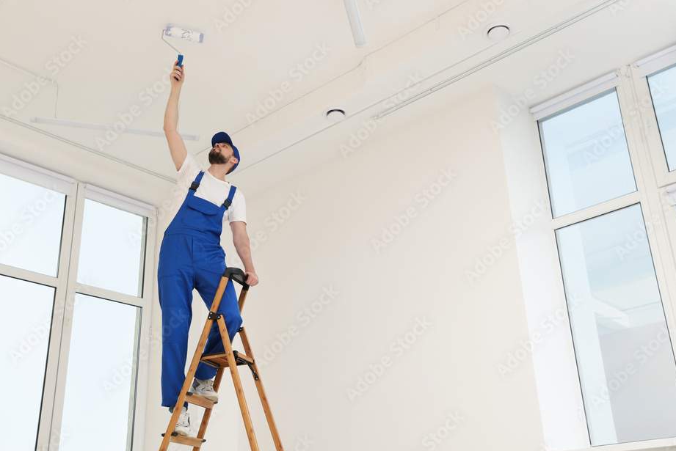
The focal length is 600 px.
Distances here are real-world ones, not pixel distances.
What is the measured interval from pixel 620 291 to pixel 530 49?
1.70 m

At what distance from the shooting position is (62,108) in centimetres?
446

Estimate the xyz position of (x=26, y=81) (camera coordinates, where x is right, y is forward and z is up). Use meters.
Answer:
(-2.17, 4.20, 1.00)

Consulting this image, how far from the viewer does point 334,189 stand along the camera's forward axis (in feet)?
16.5

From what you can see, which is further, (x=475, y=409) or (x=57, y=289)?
(x=57, y=289)

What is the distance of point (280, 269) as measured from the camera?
519cm

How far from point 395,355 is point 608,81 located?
95.4 inches

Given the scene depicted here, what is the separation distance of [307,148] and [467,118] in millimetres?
1334

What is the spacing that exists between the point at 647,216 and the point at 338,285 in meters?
2.21

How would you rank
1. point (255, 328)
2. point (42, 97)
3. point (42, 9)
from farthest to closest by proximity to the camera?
point (255, 328), point (42, 97), point (42, 9)

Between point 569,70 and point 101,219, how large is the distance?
3904 mm

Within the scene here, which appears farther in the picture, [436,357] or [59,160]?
[59,160]

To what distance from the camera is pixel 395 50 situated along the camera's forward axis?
13.4ft

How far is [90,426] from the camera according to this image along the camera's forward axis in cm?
458

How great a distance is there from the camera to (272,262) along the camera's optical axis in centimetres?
527

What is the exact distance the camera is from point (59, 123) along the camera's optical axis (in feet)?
13.1

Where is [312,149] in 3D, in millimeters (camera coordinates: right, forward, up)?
(-214, 5017, 628)

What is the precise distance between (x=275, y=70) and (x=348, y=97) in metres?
0.55

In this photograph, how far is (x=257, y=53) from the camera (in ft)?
13.6

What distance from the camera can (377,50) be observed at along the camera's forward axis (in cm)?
417

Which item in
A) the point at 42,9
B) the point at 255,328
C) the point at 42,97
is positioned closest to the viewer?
the point at 42,9

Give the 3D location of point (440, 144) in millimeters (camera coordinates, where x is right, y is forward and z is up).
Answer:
(756, 4489, 604)
